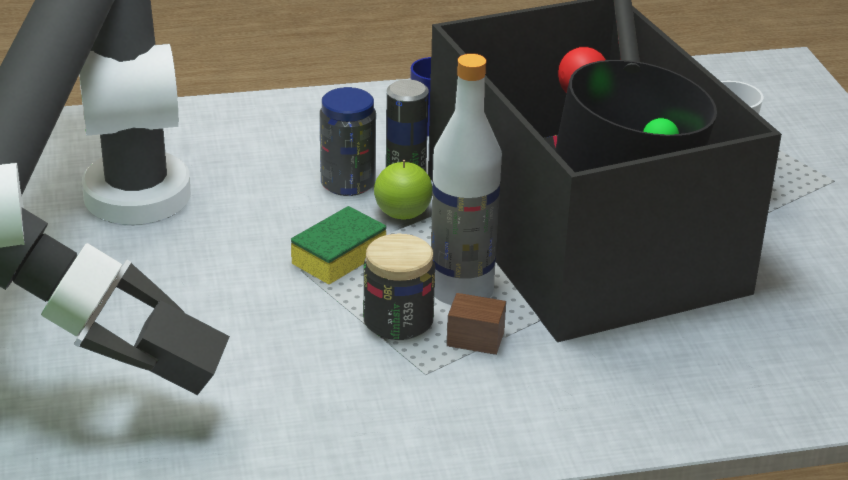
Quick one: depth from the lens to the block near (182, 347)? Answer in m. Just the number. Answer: 1.60
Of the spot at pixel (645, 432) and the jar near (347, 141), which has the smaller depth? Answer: spot at pixel (645, 432)
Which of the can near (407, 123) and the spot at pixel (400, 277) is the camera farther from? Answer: can near (407, 123)
